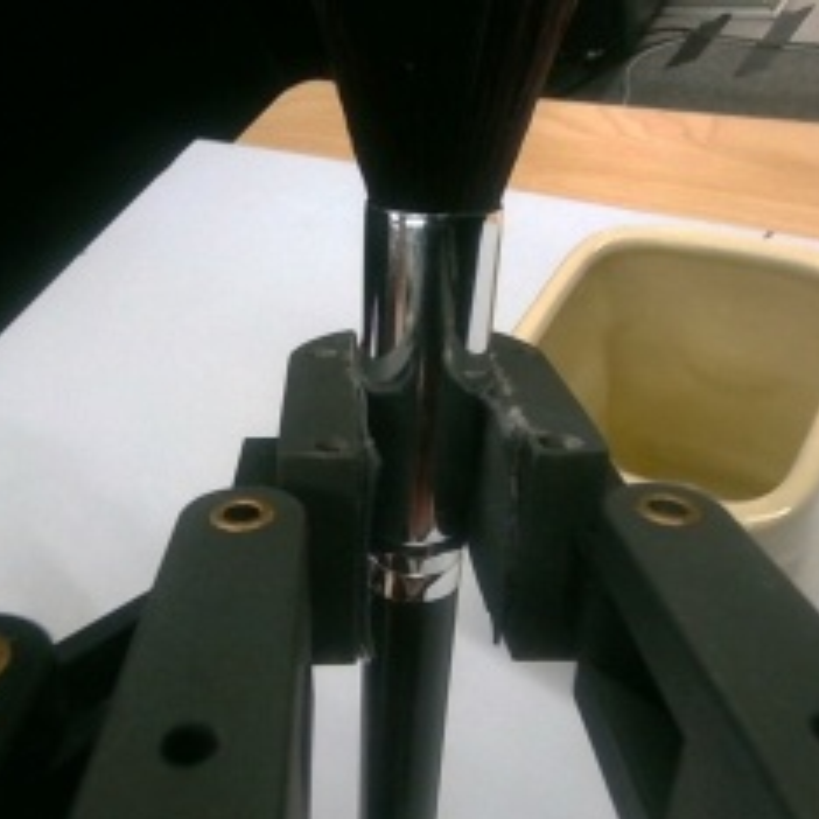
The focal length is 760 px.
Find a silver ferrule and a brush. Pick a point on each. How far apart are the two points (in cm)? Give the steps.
Silver ferrule: pixel (432, 253), depth ≈ 8.6 cm
Brush: pixel (442, 61), depth ≈ 7.4 cm
Difference across the image ≈ 1.6 cm
Depth difference = 8.6 − 7.4 = 1.2 cm
Straight-line distance = √(difference across the image² + depth difference²) = √(1.6² + 1.2²) = 2.0 cm
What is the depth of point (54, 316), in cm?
48.9
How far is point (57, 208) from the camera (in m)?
1.027
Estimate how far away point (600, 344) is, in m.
0.237
